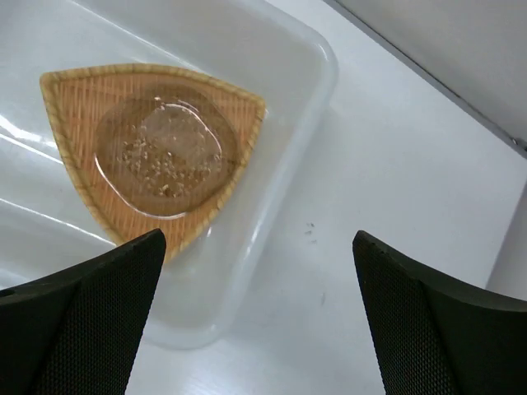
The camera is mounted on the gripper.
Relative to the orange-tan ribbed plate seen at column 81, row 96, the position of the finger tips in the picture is lower.
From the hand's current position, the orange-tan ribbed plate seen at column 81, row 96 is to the left.
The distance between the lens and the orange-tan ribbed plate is 33.6 centimetres.
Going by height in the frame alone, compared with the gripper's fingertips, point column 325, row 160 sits higher.
